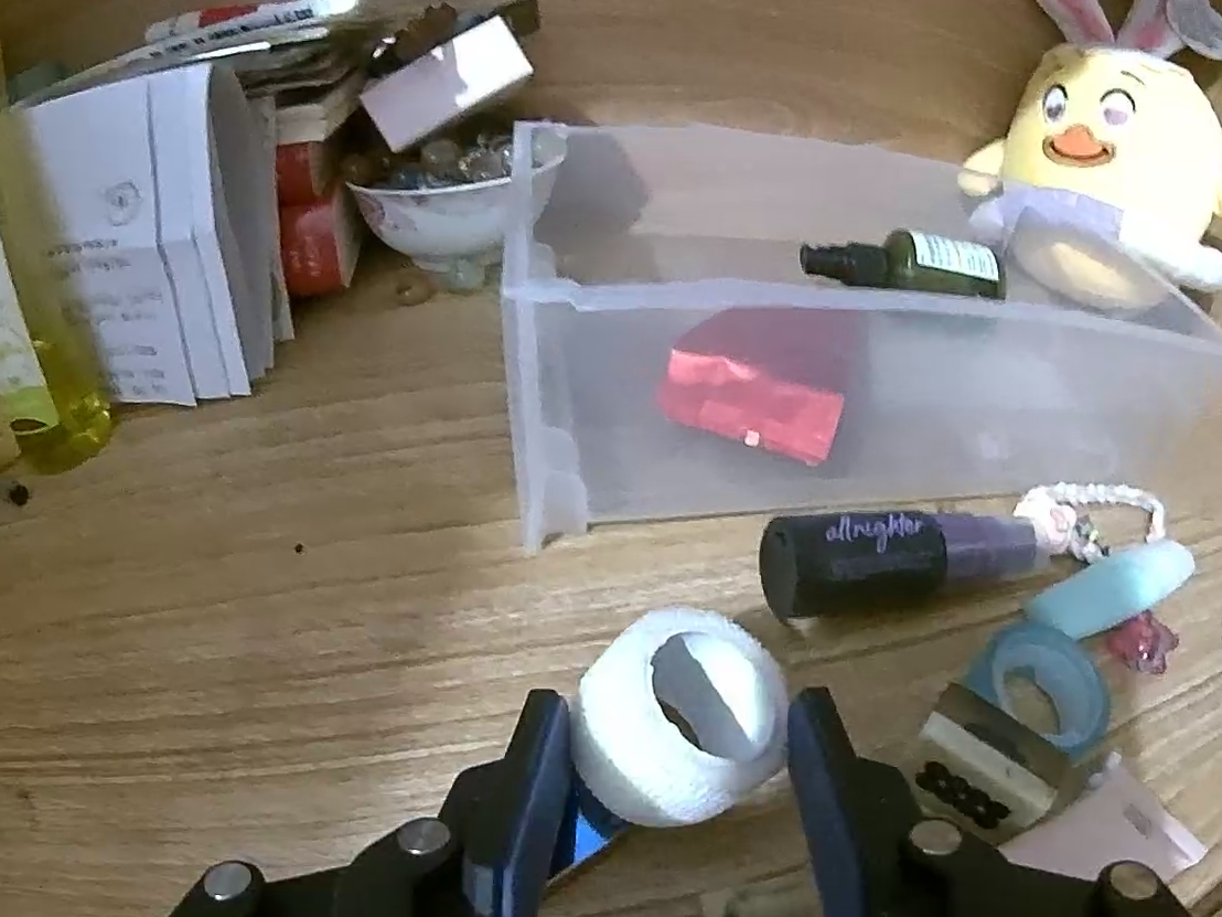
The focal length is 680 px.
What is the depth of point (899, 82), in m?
0.345
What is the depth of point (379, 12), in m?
0.245
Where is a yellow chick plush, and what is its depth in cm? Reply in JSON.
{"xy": [1113, 146], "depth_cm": 27.5}
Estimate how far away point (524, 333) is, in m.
0.134
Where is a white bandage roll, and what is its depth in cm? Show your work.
Location: (696, 663)
Opposite edges: (585, 784), (767, 653)
Apparent span = sqrt((767 - 585)**2 + (784 - 653)**2) = 224 px
Physical span ~ 4.0 cm
Distance = focal length * physical span / apparent span = 680 * 4.0 / 224 = 12.1 cm
